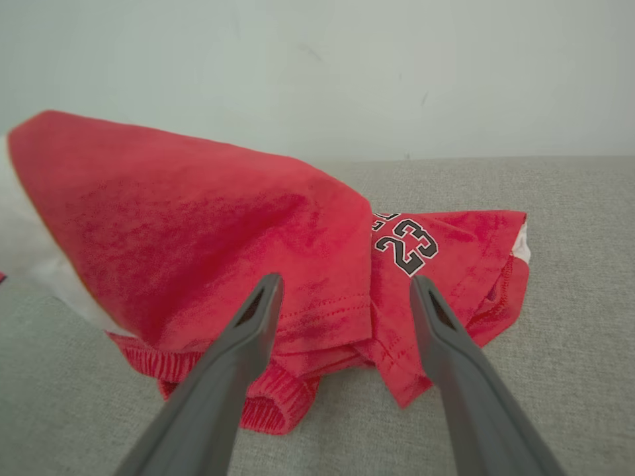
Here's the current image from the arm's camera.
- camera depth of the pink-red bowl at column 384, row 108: pink-red bowl not visible
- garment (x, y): column 191, row 217
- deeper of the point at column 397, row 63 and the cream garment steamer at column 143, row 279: not found
